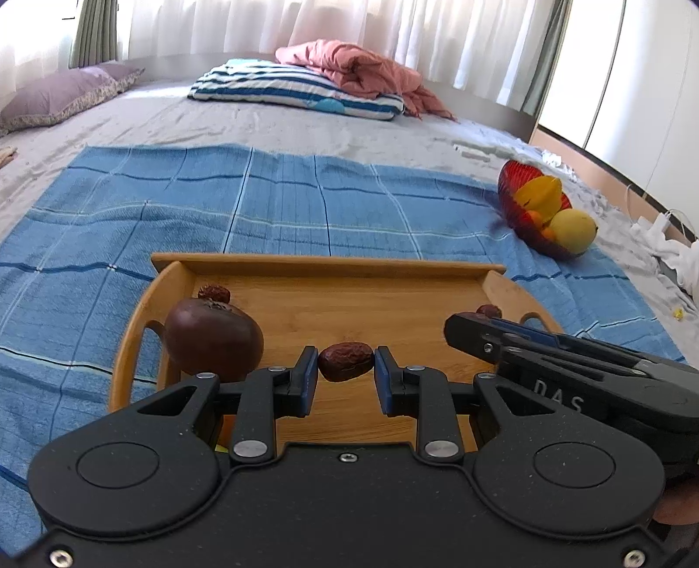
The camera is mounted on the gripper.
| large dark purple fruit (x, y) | x=214, y=339 |
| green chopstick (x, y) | no green chopstick in view |
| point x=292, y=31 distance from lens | 115.2 centimeters |
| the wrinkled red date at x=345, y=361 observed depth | 14.8 centimeters |
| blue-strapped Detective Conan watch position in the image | no blue-strapped Detective Conan watch in view |
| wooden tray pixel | x=332, y=267 |
